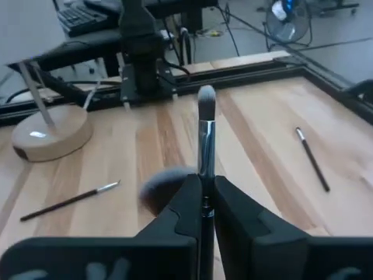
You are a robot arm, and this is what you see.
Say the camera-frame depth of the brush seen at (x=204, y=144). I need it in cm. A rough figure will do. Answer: About 11 cm from the camera.
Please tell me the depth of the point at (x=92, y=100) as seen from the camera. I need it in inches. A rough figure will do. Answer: It's 21 in away.
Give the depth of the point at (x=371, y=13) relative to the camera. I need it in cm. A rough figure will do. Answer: About 377 cm.
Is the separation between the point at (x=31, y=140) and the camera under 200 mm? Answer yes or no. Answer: No.
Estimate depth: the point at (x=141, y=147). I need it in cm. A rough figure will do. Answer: About 44 cm.
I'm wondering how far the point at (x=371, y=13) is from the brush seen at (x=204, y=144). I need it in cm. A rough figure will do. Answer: 494 cm or so.
